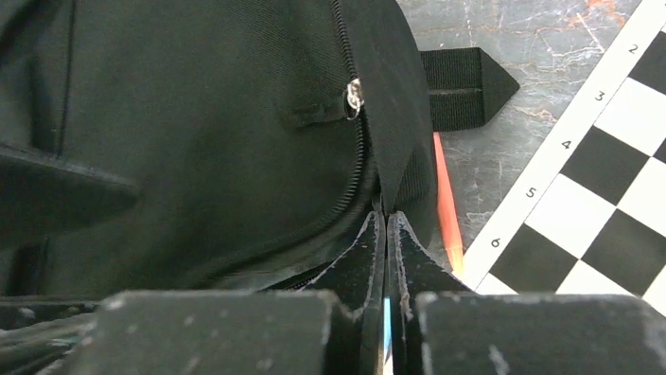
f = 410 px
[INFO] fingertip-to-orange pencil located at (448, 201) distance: 0.115 m
